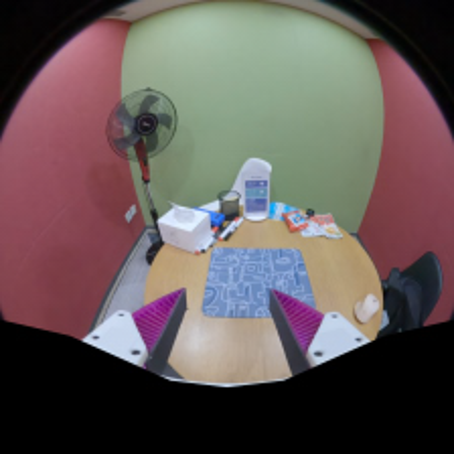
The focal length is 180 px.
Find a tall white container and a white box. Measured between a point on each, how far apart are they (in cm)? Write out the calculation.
Tall white container: at (256, 189), depth ≈ 66.6 cm
White box: at (185, 225), depth ≈ 54.9 cm
Gap in the image plane ≈ 28.1 cm
Depth gap = 66.6 - 54.9 = 11.7 cm
Straight-line distance = √(gap in the image plane² + depth gap²) = √(28.1² + 11.7²) = 30.4 cm
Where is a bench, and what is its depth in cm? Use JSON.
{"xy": [339, 272], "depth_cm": 48.5}
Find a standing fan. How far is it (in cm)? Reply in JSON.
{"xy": [142, 128], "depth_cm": 77.7}
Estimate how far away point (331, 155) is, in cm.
123.0
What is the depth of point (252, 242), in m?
0.627
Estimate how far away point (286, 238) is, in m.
0.635
